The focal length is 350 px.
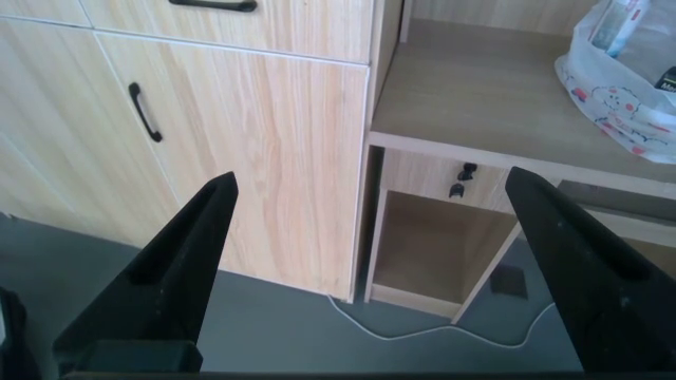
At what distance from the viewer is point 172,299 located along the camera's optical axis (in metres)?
0.082

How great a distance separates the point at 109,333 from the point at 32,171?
1.160 meters

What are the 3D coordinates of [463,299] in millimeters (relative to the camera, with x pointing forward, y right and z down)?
(947, 345, 273)

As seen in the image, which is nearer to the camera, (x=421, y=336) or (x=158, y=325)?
(x=158, y=325)

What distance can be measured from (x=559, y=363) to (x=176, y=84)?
1172mm

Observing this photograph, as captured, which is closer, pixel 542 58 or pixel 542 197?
pixel 542 197

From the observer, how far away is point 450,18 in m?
0.796

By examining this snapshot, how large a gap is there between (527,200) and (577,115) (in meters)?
0.604

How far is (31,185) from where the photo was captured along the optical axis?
98.8 cm

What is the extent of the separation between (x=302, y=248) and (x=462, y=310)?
18.81 inches

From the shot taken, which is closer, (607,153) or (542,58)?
(607,153)

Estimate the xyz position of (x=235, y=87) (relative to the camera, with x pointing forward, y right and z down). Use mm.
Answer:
(553, -163, -180)

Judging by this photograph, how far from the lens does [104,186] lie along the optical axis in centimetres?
88.7

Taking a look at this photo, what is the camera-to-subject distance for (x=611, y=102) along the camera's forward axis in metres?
0.537

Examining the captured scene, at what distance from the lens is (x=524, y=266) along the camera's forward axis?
3.739ft

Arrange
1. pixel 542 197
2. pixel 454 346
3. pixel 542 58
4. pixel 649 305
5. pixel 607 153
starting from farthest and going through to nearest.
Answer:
pixel 454 346 → pixel 542 58 → pixel 607 153 → pixel 542 197 → pixel 649 305

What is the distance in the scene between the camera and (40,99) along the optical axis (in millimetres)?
697

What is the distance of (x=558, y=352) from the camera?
0.995m

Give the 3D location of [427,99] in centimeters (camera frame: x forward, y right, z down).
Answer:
(61.1, 16.0, -17.6)

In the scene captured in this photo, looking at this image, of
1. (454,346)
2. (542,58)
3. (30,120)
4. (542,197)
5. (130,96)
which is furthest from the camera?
(454,346)

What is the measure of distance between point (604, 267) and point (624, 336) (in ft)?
0.051

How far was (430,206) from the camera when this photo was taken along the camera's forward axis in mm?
1148

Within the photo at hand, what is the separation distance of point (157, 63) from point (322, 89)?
274mm
